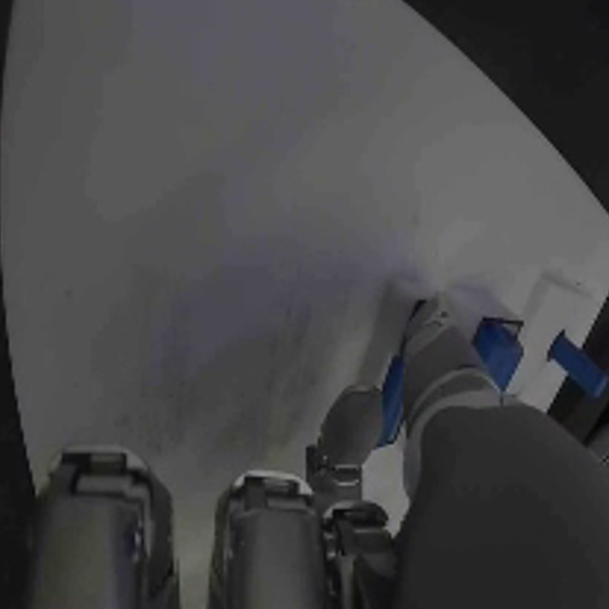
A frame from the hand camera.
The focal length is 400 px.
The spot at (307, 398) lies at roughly 5.7 inches from the camera.
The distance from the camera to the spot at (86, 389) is 3.8 inches.
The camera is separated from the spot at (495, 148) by 5.8 inches.
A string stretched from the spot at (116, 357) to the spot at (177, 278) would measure 0.9 inches.
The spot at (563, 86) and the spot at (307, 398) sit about 6.4 inches from each other.
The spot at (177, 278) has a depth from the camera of 4.1 inches.
